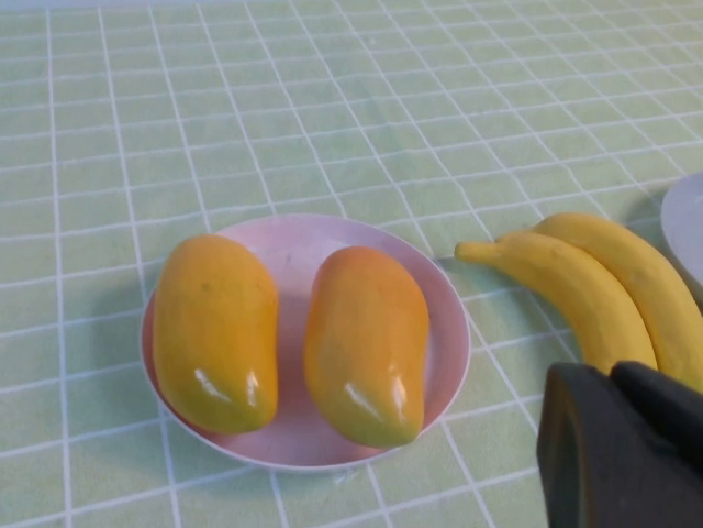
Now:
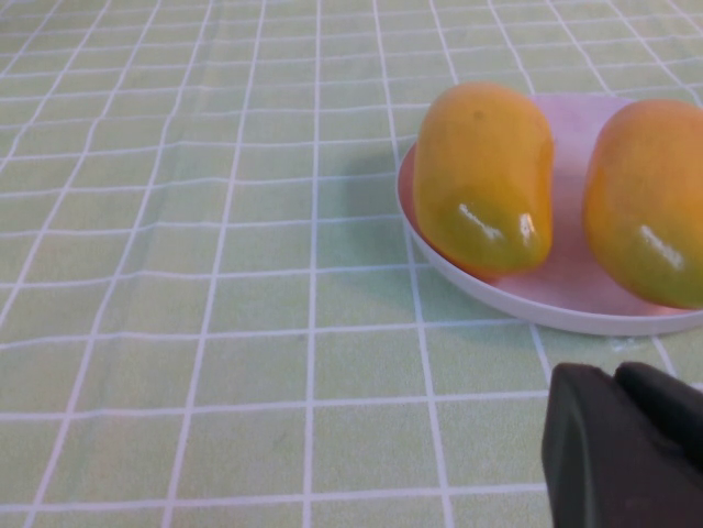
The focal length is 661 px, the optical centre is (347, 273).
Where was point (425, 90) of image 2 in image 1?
[168, 200]
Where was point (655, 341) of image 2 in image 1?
[367, 467]
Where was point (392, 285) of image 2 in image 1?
[145, 445]
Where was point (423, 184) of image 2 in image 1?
[161, 356]
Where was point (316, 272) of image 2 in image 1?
[69, 441]
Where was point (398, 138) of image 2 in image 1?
[144, 263]
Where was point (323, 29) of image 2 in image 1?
[58, 121]
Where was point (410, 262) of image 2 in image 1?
[160, 416]
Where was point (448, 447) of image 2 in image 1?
out of view
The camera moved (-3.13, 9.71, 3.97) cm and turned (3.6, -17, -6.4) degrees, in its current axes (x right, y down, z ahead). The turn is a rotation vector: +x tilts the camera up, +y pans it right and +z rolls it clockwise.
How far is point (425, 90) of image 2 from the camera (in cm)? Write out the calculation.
Same point in image 1: (168, 200)
Lens distortion: small
Without the rotation = (168, 200) rotated by (-3.6, 17, 6.4) degrees = (375, 236)
Disparity in y = 236 - 90 = 146 px
Pixels from centre = 236 - 273 = -37 px
Depth = (focal length × move down - pixels from centre × move ahead) / disparity = (661 × 9.71 - (-37) × 3.97) / 146 = (6418.31 - (-146.89)) / 146 = 6565.2 / 146 = 45.0 cm
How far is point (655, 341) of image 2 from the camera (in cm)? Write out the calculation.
Same point in image 1: (367, 467)
Lens distortion: small
Without the rotation = (367, 467) rotated by (-3.6, 17, 6.4) degrees = (547, 537)
Disparity in y = 537 - 341 = 196 px
Pixels from centre = 537 - 273 = 264 px
Depth = (focal length × move down - pixels from centre × move ahead) / disparity = (661 × 9.71 - 264 × 3.97) / 196 = (6418.31 - 1048.08) / 196 = 5370.23 / 196 = 27.4 cm
